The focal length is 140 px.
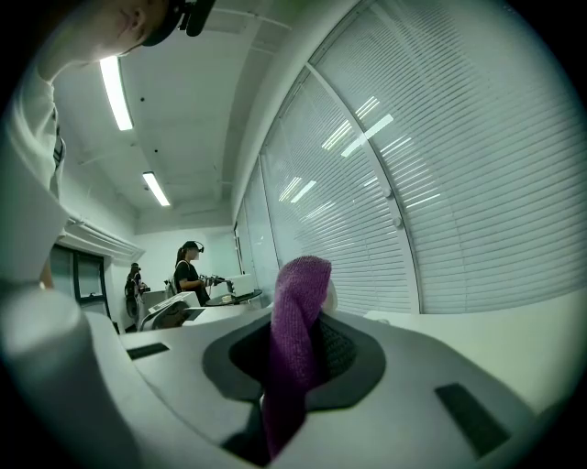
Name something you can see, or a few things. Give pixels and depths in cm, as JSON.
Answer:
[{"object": "purple cloth", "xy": [299, 292], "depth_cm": 8.2}]

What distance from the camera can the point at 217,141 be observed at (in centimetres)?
214.2

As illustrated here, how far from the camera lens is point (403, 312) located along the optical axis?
39.1 centimetres

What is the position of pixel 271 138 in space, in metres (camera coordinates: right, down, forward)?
(-0.246, -1.031, 1.269)

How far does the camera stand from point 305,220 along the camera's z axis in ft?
2.910

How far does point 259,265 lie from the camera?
6.525 feet

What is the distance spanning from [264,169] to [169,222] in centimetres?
396.5

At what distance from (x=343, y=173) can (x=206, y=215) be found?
4524 millimetres

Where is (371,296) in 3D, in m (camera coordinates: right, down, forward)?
(0.326, 0.255, 0.521)

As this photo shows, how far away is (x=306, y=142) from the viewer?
79.0cm

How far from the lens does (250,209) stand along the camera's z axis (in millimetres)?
2095

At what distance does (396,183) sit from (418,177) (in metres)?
0.079

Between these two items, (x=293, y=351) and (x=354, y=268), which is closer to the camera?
(x=293, y=351)

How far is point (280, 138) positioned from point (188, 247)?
1.768 meters

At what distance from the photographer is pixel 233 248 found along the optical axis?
13.561 feet

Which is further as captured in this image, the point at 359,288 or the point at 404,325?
the point at 359,288

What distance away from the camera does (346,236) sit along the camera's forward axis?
0.620 metres

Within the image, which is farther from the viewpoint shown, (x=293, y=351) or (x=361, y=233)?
(x=361, y=233)
